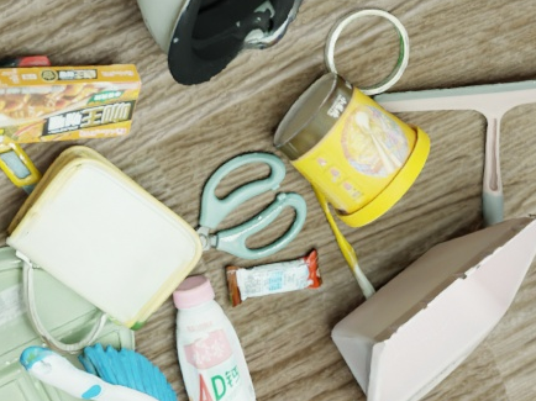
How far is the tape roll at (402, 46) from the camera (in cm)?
113.1
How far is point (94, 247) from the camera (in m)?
1.05
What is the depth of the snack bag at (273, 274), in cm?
117.3
